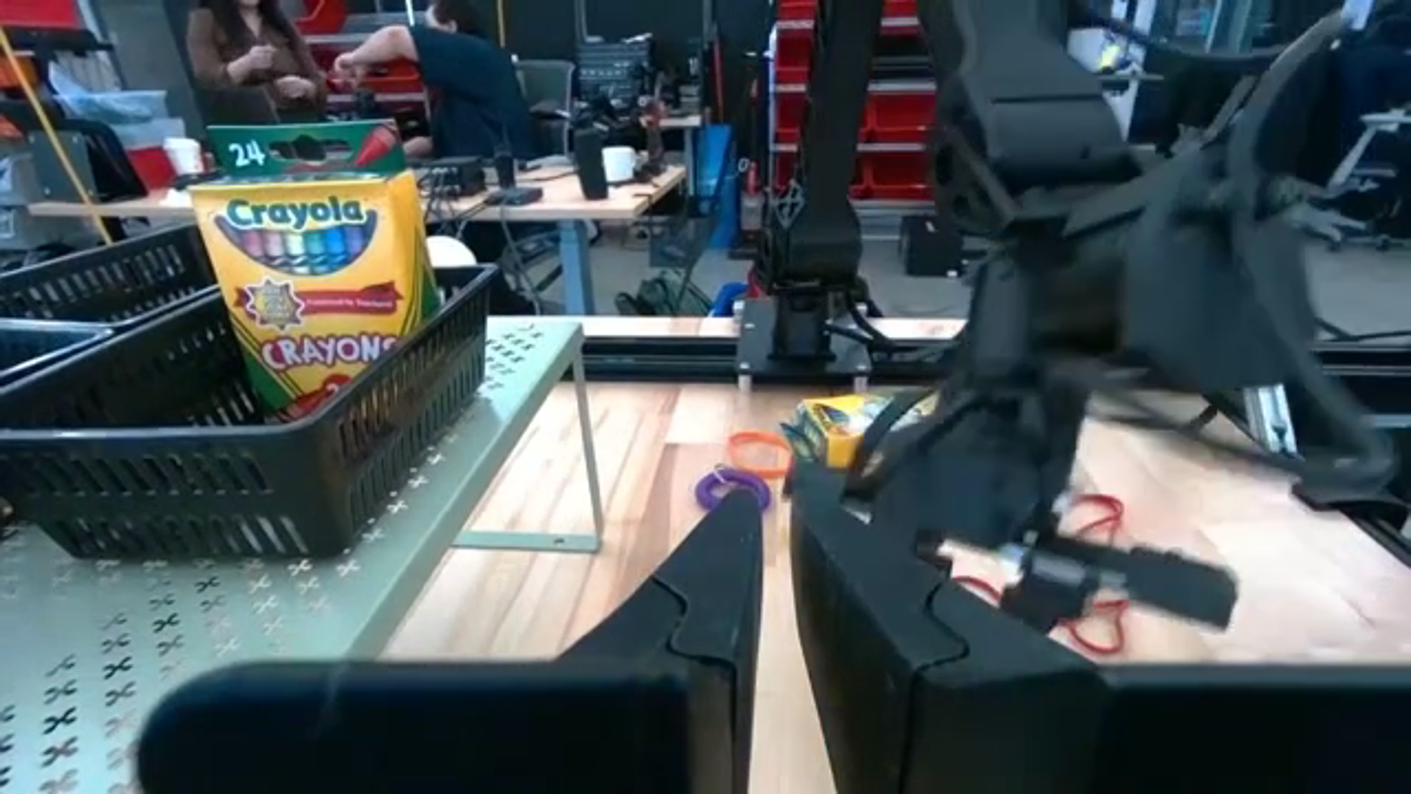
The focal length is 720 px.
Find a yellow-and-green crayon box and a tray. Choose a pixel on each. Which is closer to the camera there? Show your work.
Yellow-and-green crayon box: at (316, 239), depth ≈ 25.8 cm
Tray: at (168, 481), depth ≈ 19.0 cm
Comparison: 19.0 < 25.8
Answer: tray
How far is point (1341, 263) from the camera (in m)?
3.38
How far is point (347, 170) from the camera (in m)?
0.26
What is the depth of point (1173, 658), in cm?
36.4
